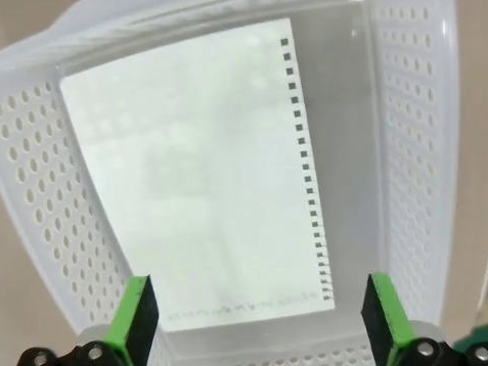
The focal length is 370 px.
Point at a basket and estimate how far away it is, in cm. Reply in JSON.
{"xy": [23, 139], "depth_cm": 16.1}
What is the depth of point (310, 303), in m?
0.28
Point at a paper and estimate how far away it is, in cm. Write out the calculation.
Location: (196, 180)
Edge pixels: (100, 199), (314, 163)
Apparent size = √((314 - 100)² + (199 - 163)²) = 217 px
Actual size ≈ 14.0 cm
Depth = focal length · actual size / apparent size = 370 · 14.0 / 217 = 23.9 cm
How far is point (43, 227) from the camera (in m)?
0.17
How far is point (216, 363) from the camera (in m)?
0.29
